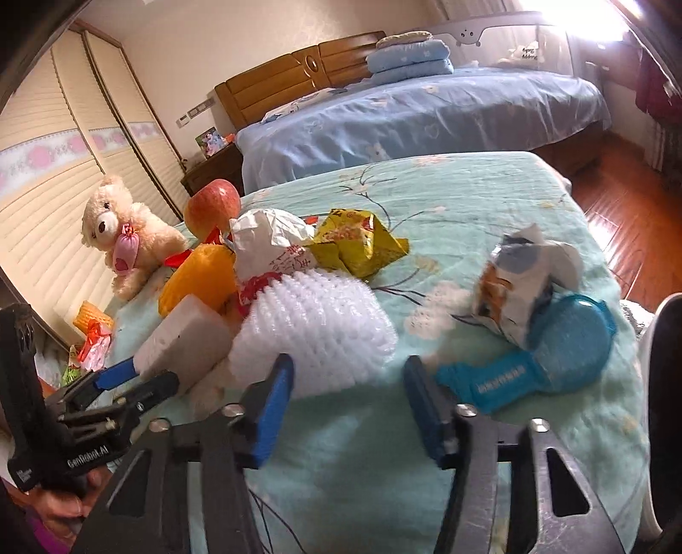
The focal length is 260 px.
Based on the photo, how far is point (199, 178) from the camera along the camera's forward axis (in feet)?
5.67

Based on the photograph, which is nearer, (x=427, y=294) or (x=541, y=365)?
(x=541, y=365)

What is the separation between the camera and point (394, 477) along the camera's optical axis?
0.311 ft

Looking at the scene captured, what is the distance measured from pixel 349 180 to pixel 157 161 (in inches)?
74.47

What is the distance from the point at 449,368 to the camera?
0.11 meters

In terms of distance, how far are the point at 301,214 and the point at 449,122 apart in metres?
0.43

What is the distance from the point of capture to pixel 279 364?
0.10 m

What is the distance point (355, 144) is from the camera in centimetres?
43.8

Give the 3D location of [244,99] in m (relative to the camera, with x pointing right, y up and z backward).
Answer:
(-0.878, 1.668, -1.695)

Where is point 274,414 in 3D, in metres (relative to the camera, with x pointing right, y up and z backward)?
(-0.025, -0.042, -0.083)

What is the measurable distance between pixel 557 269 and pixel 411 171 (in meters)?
0.23

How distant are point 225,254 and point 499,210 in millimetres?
223

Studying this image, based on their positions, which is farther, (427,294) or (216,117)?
(216,117)

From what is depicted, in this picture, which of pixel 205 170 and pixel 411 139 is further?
pixel 205 170

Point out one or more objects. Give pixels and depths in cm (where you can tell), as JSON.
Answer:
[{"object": "yellow wrapper", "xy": [358, 243], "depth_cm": 15.0}, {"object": "crumpled blue-and-white packet", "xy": [519, 281], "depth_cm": 9.6}, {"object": "white foam net", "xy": [316, 324]}, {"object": "blue plastic paddle", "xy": [541, 359], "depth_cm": 9.0}]

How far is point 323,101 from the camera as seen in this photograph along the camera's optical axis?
4.951 ft

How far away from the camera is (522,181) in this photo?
198 mm

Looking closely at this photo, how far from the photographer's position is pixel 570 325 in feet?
0.29
